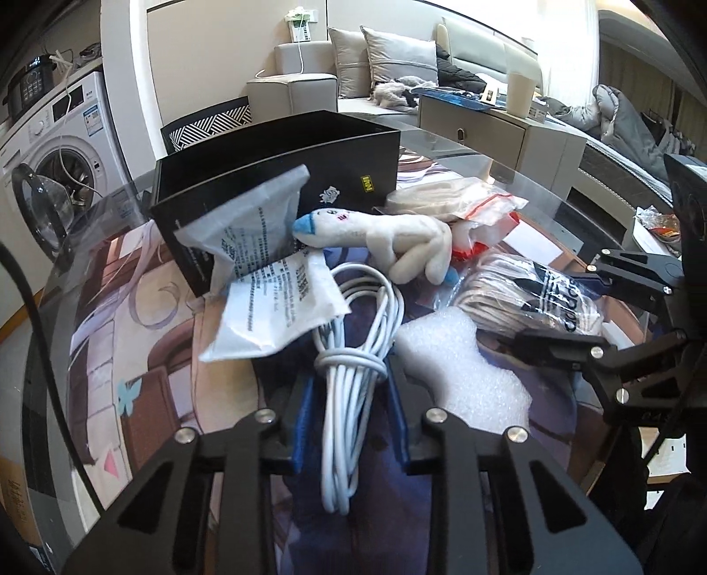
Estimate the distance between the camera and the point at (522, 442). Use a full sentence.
Seen from the camera, the point at (522, 442) lies at a depth of 6.1cm.
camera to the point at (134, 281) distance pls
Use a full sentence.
The point at (134, 281) lies at roughly 18.0cm from the camera.
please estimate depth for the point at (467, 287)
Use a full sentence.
The point at (467, 287) appears at a camera distance of 14.5cm.
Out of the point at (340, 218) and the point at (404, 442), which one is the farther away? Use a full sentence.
For the point at (340, 218) versus the point at (404, 442), the deeper object is the point at (340, 218).
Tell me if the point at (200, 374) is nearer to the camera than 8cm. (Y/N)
N
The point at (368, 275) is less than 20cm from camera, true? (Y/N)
Y
